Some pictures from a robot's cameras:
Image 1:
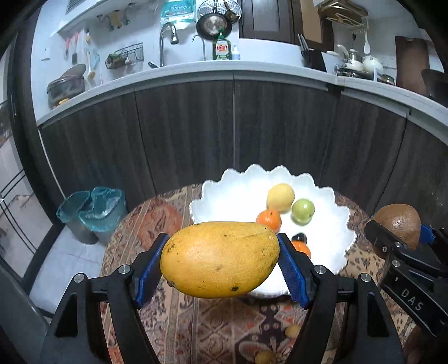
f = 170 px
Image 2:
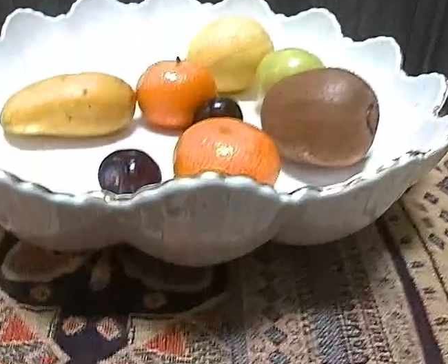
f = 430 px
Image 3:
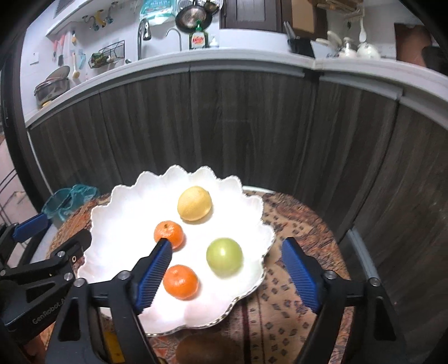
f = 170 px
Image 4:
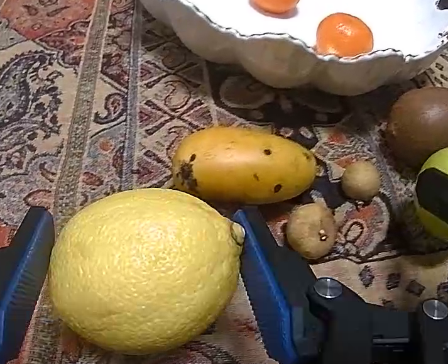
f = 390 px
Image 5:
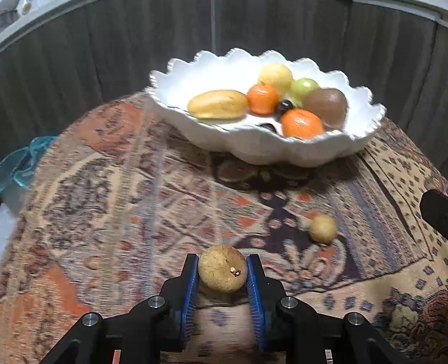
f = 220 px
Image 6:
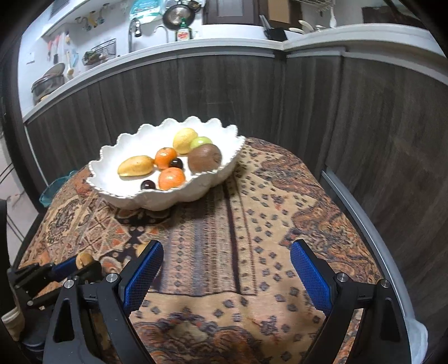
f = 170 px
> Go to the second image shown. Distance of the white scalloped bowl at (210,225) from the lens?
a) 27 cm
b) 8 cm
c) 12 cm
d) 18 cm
c
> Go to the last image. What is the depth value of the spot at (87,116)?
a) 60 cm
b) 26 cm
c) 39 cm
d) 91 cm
a
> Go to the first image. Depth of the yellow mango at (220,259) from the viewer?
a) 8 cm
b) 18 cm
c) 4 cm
a
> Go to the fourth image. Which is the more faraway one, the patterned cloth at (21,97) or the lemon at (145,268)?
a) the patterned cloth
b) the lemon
a
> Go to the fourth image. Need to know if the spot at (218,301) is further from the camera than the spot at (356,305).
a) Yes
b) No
a
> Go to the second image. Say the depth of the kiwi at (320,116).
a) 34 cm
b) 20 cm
b
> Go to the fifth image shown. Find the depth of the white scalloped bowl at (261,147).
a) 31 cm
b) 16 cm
b
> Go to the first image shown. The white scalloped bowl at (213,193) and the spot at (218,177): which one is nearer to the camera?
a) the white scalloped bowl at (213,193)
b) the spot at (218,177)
a
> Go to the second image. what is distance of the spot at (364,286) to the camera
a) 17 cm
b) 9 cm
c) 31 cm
a
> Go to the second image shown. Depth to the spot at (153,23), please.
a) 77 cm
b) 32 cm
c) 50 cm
b
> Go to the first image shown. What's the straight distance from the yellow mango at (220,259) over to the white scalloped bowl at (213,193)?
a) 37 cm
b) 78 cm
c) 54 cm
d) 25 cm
d
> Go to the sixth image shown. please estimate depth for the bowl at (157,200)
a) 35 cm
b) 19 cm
b
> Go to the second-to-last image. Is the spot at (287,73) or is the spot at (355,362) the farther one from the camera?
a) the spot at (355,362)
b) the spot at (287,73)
b
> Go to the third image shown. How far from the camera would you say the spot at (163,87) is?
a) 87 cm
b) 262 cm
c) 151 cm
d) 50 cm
d
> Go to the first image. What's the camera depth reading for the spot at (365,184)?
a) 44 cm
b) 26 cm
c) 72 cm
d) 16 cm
a
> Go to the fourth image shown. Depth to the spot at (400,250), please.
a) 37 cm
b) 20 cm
b
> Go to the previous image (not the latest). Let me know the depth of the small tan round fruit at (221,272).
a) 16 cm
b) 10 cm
b
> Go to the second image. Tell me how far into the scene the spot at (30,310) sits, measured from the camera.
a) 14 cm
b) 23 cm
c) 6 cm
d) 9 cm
a
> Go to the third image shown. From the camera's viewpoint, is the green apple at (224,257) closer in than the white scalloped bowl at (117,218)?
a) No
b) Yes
b
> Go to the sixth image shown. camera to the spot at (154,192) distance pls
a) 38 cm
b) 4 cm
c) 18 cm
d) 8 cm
c
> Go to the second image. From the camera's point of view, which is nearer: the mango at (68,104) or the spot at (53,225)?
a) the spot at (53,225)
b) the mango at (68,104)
a
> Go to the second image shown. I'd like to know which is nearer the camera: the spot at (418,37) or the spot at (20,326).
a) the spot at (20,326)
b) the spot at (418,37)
a
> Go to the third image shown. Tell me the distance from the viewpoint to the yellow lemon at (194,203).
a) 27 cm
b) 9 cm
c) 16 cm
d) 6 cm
a
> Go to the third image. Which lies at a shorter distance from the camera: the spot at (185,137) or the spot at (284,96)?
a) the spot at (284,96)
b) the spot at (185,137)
a
